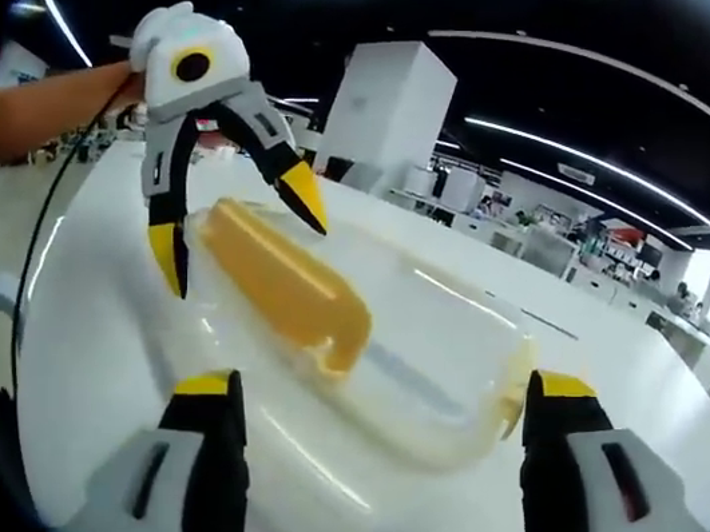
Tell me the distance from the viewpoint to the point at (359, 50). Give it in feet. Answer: Approx. 9.8 feet
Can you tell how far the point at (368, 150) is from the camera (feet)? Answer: Approx. 9.7 feet
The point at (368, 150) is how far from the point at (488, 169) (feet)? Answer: Approx. 11.5 feet
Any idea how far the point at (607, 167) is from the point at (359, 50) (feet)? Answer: Approx. 14.8 feet
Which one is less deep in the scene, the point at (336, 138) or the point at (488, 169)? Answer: The point at (336, 138)
